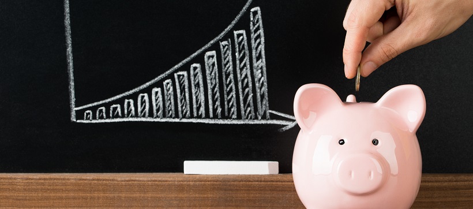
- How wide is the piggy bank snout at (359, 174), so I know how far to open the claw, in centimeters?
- 4.9cm.
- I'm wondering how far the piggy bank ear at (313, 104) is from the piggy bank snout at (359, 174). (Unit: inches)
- 3.6in.
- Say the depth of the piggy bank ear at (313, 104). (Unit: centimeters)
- 76.2cm.
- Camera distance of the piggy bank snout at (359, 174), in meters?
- 0.718m.
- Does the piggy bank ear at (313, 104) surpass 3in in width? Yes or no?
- No.
